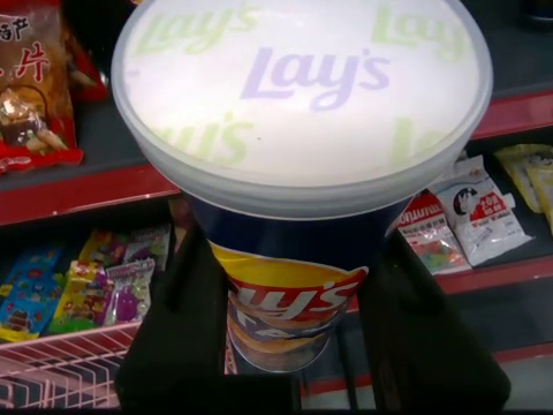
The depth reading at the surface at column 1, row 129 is 42.6 centimetres.
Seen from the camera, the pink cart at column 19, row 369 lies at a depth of 55.9 centimetres.
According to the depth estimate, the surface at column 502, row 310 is 107.4 centimetres from the camera.
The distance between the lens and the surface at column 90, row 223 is 88.2 centimetres.
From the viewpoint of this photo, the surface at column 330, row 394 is 104.1 centimetres away.
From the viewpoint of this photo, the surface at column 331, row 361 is 102.6 centimetres away.
